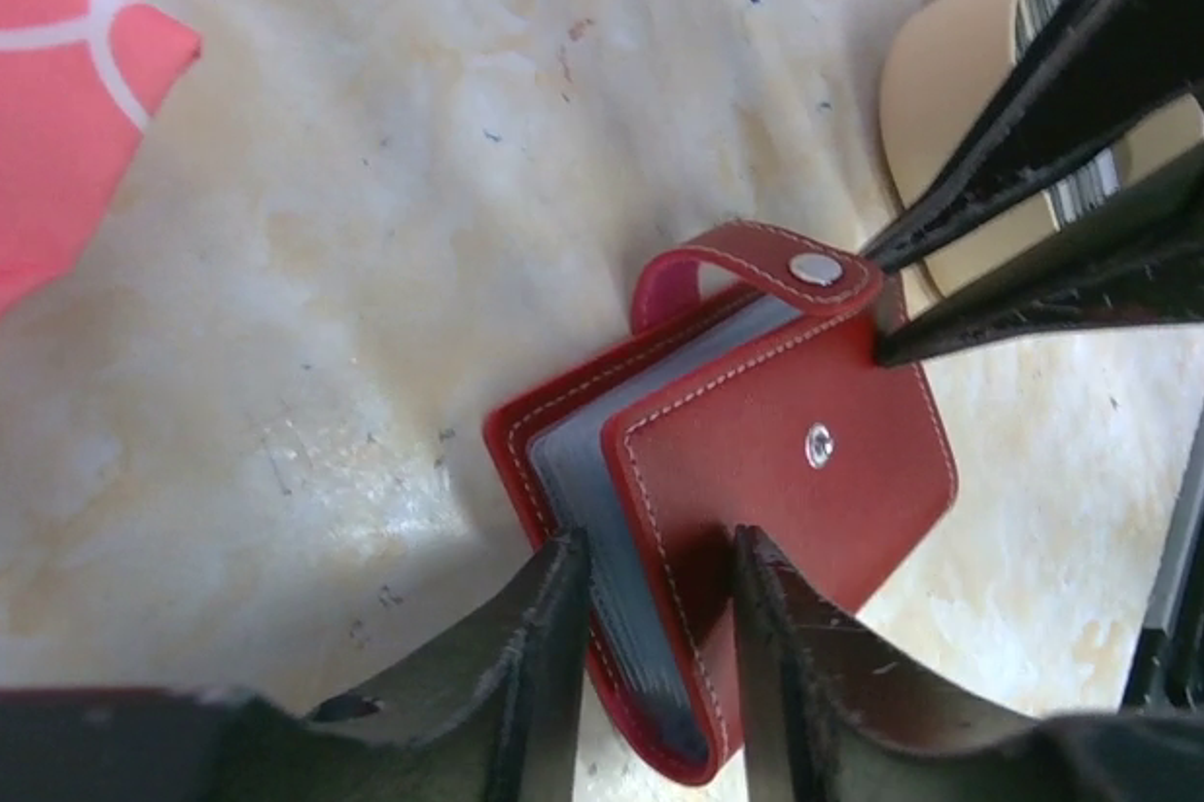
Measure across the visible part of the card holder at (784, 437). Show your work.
Real size ≈ 7.2 cm
Opposite edges: (606, 353), (851, 610)
Size in pixels = √((851 - 606)² + (610 - 353)²) = 355 px
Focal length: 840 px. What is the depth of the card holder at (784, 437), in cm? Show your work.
Distance = focal length × real size / size in pixels = 840 × 7.2 / 355 = 17.0 cm
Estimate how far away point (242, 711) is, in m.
0.03
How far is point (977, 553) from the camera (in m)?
0.27
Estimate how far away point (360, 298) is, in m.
0.13
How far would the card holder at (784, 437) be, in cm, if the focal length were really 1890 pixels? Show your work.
Distance = focal length × real size / size in pixels = 1890 × 7.2 / 355 = 38.3 cm
